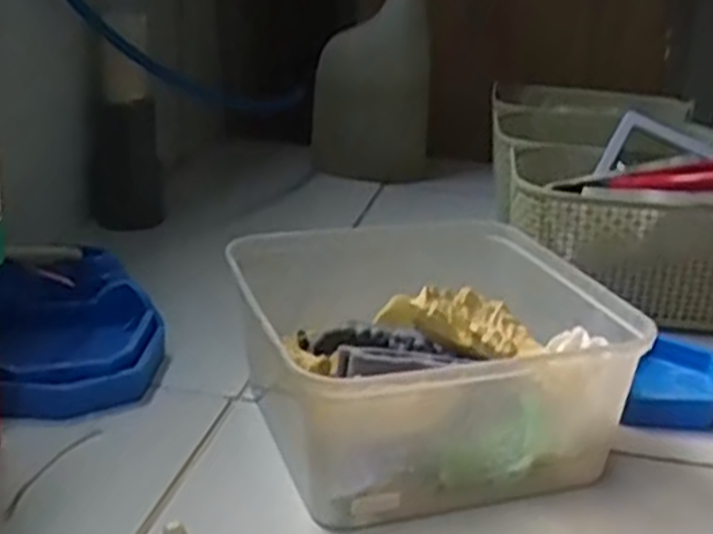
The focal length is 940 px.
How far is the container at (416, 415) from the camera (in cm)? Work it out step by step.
Edge pixels: (242, 329), (656, 329)
True span ~ 20.1 cm
Span in pixels = 656 - 242 = 414 px
Depth = focal length * true span / span in pixels = 940 * 20.1 / 414 = 45.6 cm
